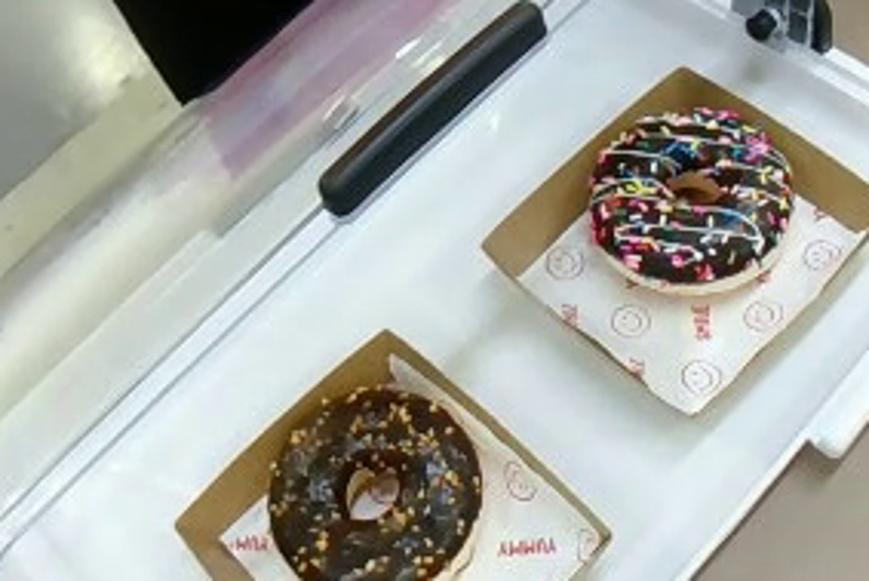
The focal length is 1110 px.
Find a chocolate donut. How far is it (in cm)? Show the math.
Pixel: (376, 438)
Edges: (268, 494), (480, 494)
Size in the image = 480 - 268 = 212 px
Physical size ~ 9.2 cm
Distance = focal length * physical size / size in the image = 1110 * 9.2 / 212 = 48.2 cm
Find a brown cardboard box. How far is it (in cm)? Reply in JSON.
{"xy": [231, 496], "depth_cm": 47.7}
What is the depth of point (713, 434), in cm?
46.8
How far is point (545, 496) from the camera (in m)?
0.463
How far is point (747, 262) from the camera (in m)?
0.480
